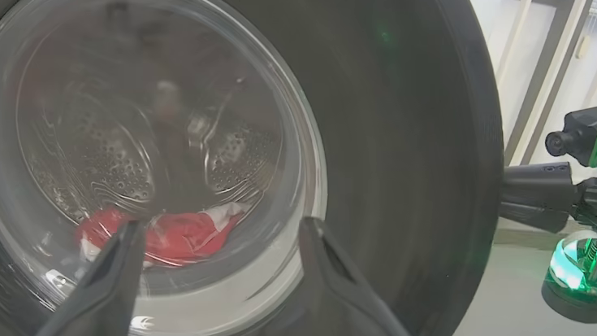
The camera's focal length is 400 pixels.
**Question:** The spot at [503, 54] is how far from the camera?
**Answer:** 1353 millimeters

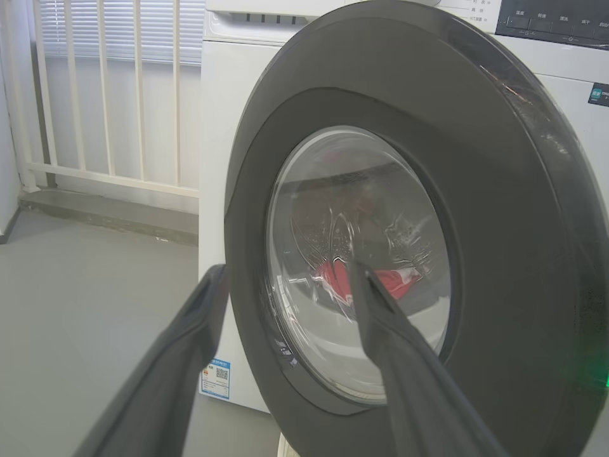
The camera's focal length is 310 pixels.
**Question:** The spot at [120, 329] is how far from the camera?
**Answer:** 839 millimeters

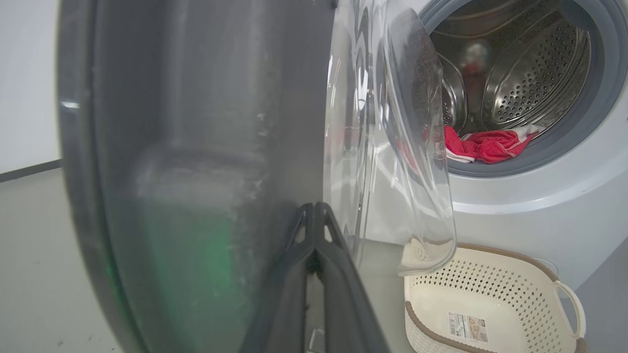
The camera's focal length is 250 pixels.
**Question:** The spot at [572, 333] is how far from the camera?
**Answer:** 375 millimeters

